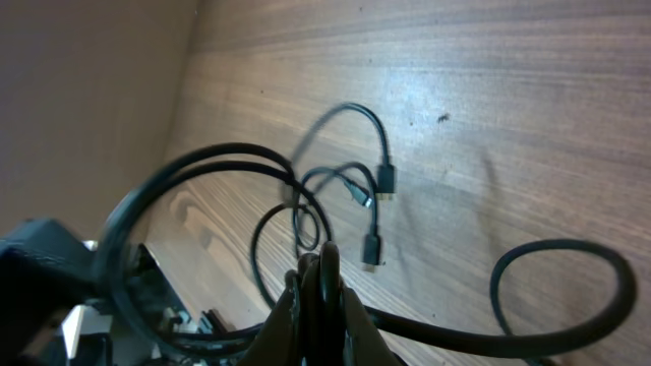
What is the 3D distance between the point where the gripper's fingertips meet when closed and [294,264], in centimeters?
36.5

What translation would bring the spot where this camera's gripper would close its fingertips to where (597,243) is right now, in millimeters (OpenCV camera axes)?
(194, 8, 135)

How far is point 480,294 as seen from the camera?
280mm

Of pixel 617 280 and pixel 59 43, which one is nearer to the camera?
pixel 617 280

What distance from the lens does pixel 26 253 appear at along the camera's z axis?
5.97 inches

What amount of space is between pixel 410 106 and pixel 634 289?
0.230 metres

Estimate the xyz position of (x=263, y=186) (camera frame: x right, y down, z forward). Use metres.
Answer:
(-0.091, 0.007, 0.518)

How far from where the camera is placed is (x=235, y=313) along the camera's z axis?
0.537 meters

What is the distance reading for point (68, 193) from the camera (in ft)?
2.393

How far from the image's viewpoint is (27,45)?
2.013 ft

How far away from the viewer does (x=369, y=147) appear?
14.94 inches

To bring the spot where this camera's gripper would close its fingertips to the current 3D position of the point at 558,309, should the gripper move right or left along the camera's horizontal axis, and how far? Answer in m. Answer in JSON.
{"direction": "right", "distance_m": 0.175}

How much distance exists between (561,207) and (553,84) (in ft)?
0.319

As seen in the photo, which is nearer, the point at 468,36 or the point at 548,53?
the point at 548,53

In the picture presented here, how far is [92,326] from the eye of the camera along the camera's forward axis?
6.650 ft

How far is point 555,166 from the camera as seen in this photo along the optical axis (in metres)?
0.252

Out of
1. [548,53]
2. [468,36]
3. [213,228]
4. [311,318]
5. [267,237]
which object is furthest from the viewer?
[213,228]

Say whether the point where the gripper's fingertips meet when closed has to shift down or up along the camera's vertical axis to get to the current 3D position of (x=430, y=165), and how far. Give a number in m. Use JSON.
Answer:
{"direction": "up", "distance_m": 0.052}

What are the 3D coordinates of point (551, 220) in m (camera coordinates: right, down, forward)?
(0.176, 0.029, 0.250)

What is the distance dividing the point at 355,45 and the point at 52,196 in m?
0.727

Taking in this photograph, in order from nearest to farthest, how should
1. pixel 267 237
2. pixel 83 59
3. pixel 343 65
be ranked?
pixel 343 65 < pixel 267 237 < pixel 83 59

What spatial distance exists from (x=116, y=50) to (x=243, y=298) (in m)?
0.595

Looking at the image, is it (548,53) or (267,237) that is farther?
(267,237)

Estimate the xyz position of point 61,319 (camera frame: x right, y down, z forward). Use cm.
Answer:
(-15.0, 7.9, 18.8)

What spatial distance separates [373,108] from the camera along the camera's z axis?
1.253 ft

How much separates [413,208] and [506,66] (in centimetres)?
15.2

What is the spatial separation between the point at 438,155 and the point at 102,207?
794 millimetres
